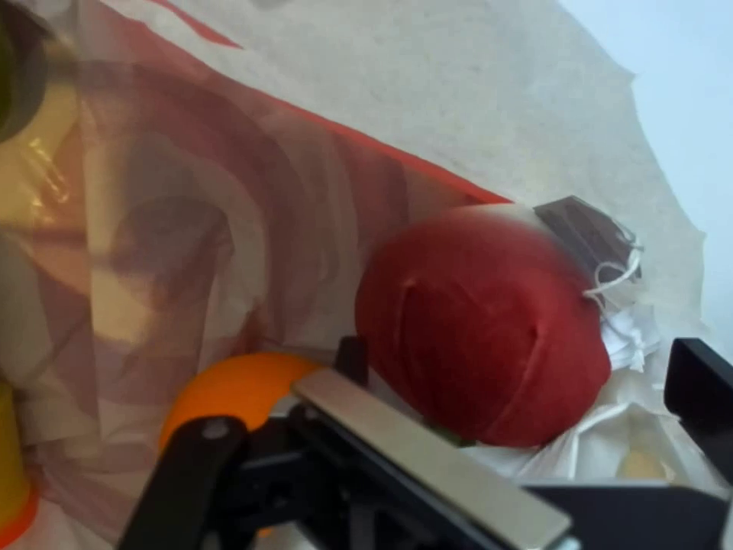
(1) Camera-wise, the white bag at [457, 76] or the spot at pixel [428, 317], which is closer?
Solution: The spot at pixel [428, 317].
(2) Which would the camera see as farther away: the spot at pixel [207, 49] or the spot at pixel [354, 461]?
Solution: The spot at pixel [207, 49].
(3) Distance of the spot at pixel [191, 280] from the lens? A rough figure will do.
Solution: 22 cm.
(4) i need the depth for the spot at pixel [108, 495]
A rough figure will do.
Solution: 25 cm.
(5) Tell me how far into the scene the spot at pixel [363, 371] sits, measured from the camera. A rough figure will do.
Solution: 13 cm.
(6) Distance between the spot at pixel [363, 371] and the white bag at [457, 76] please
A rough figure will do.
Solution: 11 cm.
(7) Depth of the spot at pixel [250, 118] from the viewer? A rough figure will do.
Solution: 20 cm.
